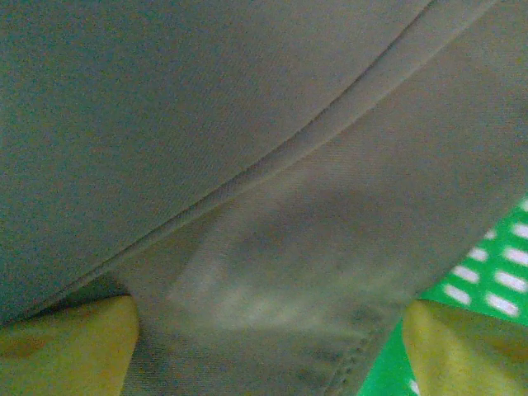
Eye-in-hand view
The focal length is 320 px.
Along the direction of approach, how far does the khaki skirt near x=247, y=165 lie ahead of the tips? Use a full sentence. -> Only counting the approach direction, the khaki skirt near x=247, y=165 is forward of the fingertip plane by 0.008 m.
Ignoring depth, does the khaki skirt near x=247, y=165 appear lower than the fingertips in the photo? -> No.
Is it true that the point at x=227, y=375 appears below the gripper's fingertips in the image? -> Yes.
